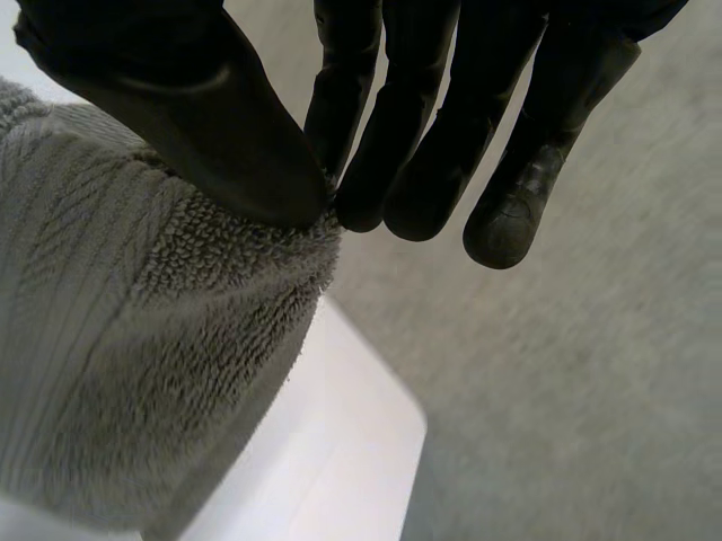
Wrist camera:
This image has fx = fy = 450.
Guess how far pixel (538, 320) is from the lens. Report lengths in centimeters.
~70.6 centimeters
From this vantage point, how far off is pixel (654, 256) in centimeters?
~63.8 centimeters
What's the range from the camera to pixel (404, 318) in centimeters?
~77.1 centimeters
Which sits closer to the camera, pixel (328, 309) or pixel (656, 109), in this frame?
Pixel (656, 109)
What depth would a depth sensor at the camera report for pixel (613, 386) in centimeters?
~69.2 centimeters
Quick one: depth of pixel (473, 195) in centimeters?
~69.6 centimeters
